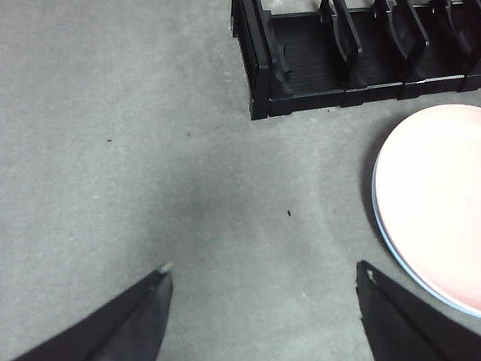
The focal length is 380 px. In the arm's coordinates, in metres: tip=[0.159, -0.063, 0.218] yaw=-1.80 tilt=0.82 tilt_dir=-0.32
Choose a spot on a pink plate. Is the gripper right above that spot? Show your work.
Pink plate: at (459, 200)
Spot straight below the gripper: (243, 332)
Gap right in the picture ≈ 0.203 m
Gap up in the picture ≈ 0.117 m
Picture right, in the arm's axes = (cos(yaw), sin(yaw)) = (cos(-1.80), sin(-1.80)) = (-0.227, -0.974)
Picture up, in the arm's axes = (-sin(yaw), cos(yaw)) = (0.974, -0.227)
Move = gap right × picture right + gap up × picture up = 0.203 × (-0.227, -0.974) + 0.117 × (0.974, -0.227) = (0.068, -0.224) m
Target = tip + move = (0.159, -0.063) + (0.068, -0.224) = (0.227, -0.287) m
Length of the move = √(0.068² + (-0.224)²) = 0.234 m
Lined up (within 0.02 m)? 0.234 ≥ 0.02, so no
